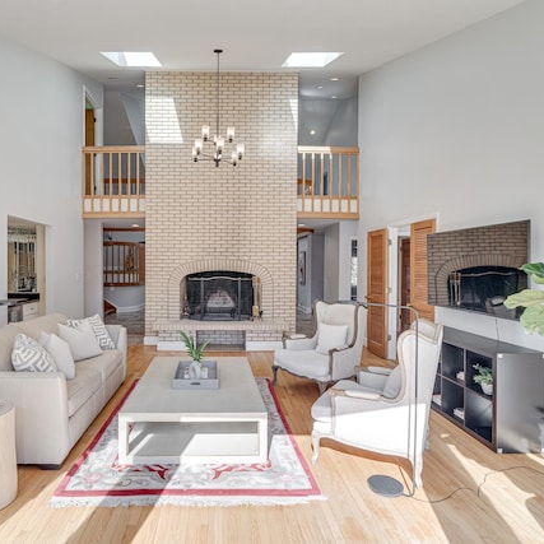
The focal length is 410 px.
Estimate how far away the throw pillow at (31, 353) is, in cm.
304.5
